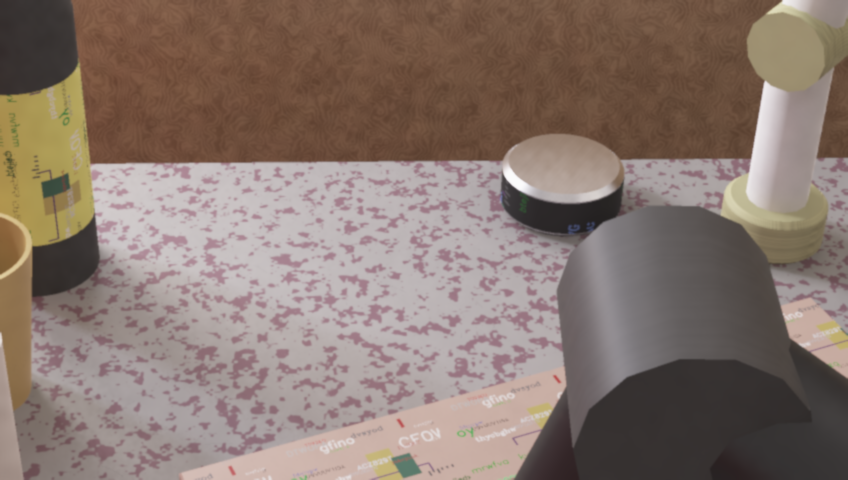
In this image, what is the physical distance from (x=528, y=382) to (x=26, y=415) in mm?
374

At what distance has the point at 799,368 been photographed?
39.5 centimetres

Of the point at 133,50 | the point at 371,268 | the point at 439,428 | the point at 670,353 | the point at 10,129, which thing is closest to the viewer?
the point at 670,353

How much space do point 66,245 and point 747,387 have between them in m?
0.738

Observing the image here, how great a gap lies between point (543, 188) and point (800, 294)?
0.604ft

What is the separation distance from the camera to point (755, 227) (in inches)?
43.29

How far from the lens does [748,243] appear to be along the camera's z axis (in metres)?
0.424

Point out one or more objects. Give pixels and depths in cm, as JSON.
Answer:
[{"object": "can", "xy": [561, 184], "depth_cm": 112.4}]

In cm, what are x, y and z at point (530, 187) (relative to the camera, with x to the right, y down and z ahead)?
(7.2, -3.6, 112.2)

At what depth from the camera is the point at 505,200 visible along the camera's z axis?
3.761ft

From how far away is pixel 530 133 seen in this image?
1.397 meters

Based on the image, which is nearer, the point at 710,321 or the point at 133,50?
the point at 710,321

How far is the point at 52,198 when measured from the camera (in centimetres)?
102.7

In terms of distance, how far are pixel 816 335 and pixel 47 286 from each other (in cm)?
51.9

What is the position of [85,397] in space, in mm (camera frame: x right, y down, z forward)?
(-202, 94, 987)

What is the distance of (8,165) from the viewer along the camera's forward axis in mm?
1006

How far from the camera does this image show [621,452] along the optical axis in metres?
0.392

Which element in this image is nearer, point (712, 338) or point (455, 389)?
point (712, 338)
